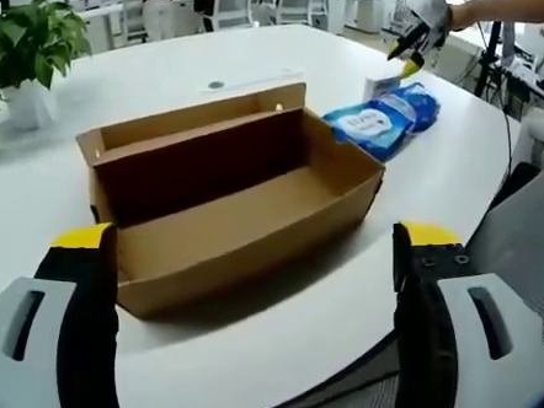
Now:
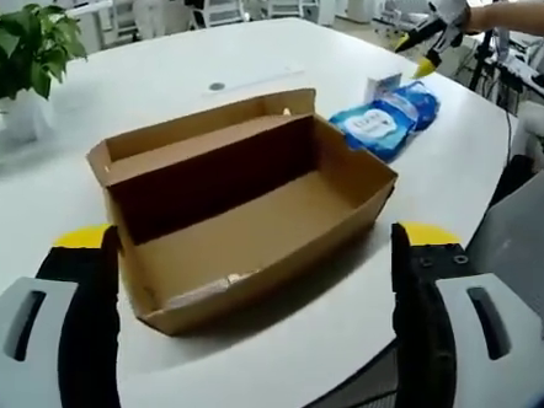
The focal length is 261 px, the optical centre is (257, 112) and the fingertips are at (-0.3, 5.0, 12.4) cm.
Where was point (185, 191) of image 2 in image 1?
[170, 176]
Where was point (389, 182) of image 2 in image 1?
[375, 175]
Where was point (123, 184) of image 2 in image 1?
[109, 165]
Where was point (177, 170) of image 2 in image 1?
[164, 154]
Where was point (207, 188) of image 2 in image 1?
[193, 175]
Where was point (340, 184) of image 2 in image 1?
[329, 179]
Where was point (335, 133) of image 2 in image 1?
[323, 126]
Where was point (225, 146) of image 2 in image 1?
[210, 134]
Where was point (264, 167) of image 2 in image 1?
[251, 158]
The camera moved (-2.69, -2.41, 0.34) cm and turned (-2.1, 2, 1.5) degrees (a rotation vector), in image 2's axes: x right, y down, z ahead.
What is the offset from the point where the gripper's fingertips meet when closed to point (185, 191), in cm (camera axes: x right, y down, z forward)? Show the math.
Match in image 1: (170, 176)
Lens distortion: small
Corrected for the turn = (170, 176) rotated by (2.1, -2, -1.5) degrees = (162, 169)
Parallax in x = 162 - 185 = -23 px
Pixels from centre = 162 - 257 = -95 px
Depth = (focal length × move right - pixels from centre × move ahead) / parallax = (261 × (-2.69) - (-95) × 0.34) / (-23) = (-702.09 - (-32.3)) / (-23) = -669.79 / (-23) = 29.1 cm
Right of the camera ≈ -8.5 cm
Down from the camera ≈ 9.3 cm
From the fingertips = (right, down, depth) - fingertips = (-8.5, 9.3, 29.1) - (-0.3, 5.0, 12.4) = (-8.2, 4.3, 16.7) cm
Would the fingertips close on that exact spot? no
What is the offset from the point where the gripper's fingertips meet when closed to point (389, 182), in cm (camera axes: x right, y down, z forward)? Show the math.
Match in image 1: (375, 175)
Lens distortion: too large to triangulate
Depth ≈ 24.4 cm
Right of the camera ≈ 14.1 cm
Down from the camera ≈ 7.4 cm
From the fingertips = (right, down, depth) - fingertips = (14.1, 7.4, 24.4) - (-0.3, 5.0, 12.4) = (14.4, 2.4, 12.0) cm
Would the fingertips close on that exact spot? no
